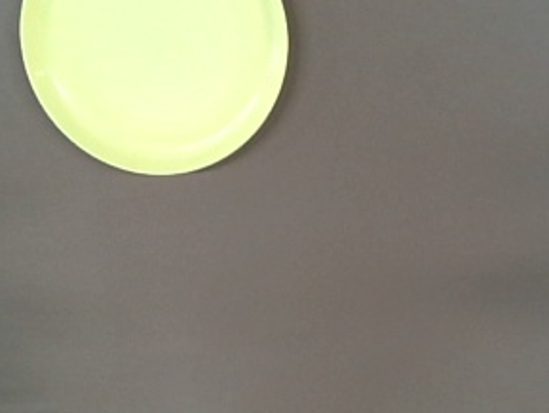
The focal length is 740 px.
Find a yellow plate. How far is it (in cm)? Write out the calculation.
Location: (154, 21)
Edges: (21, 36), (287, 36)
Apparent span = 287 - 21 = 266 px
True span ≈ 18.5 cm
Distance from the camera = focal length * true span / apparent span = 740 * 18.5 / 266 = 51.5 cm
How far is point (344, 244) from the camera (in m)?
0.568
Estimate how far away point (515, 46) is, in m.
0.511
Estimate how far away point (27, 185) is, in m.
0.564
